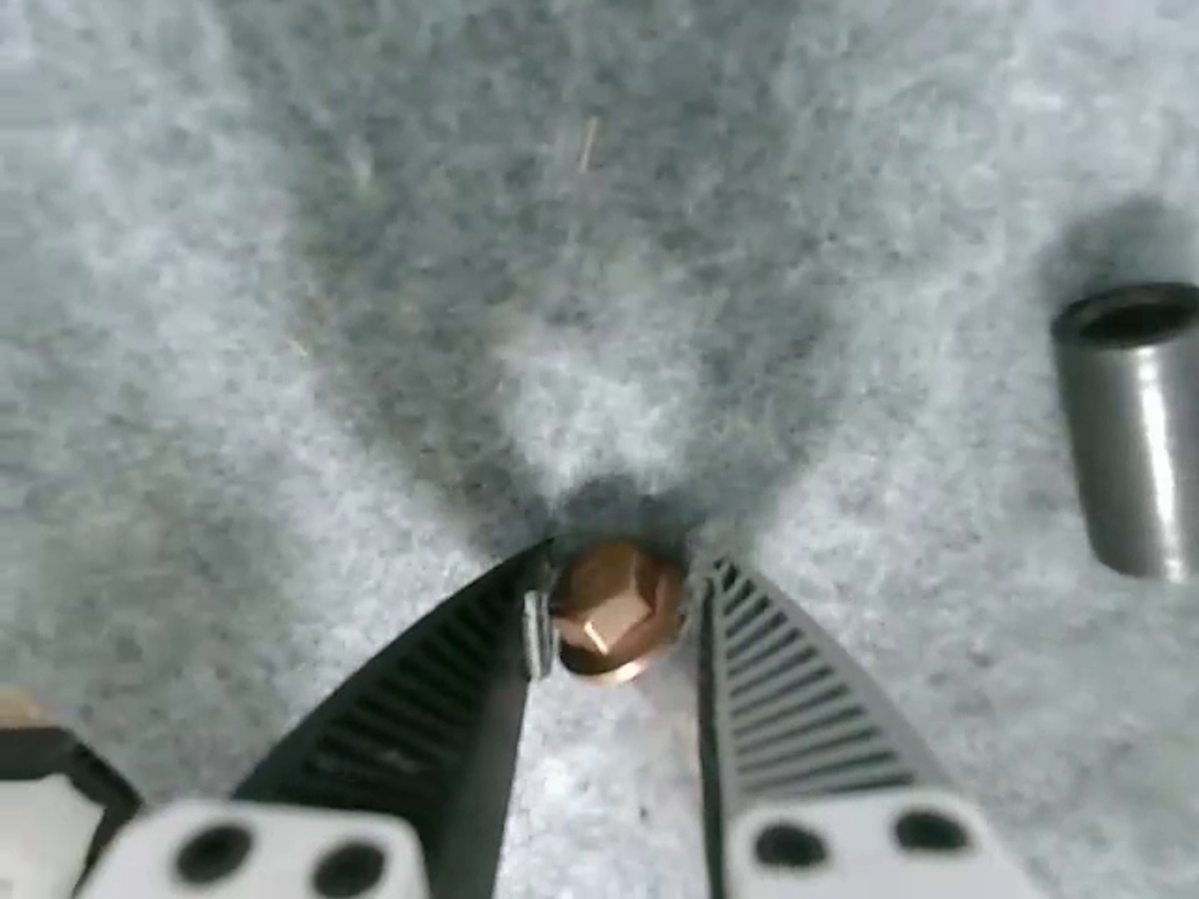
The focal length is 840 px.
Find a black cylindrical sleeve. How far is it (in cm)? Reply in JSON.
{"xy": [1134, 450], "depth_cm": 10.7}
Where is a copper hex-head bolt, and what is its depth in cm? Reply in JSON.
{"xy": [604, 618], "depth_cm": 11.2}
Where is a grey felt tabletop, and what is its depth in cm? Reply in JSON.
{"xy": [338, 263], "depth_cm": 10.0}
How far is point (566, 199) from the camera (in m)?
0.097
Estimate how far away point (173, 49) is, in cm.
9.0
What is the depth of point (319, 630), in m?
0.121
